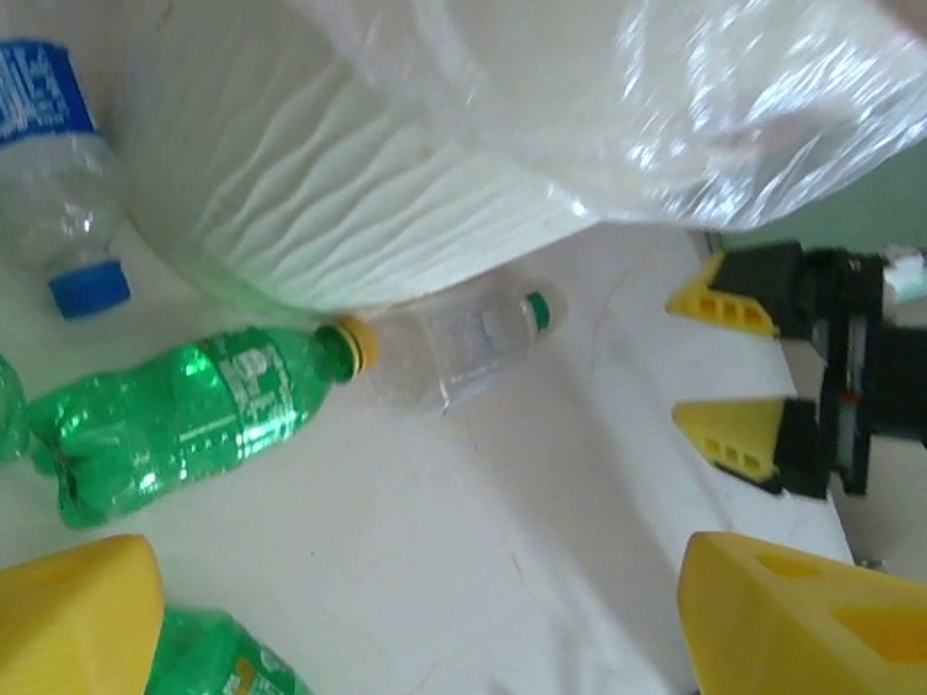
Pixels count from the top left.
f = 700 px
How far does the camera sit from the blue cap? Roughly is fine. It's about 12 in away.
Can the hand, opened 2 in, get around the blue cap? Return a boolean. true
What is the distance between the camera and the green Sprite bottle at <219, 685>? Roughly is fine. The depth is 10 in.
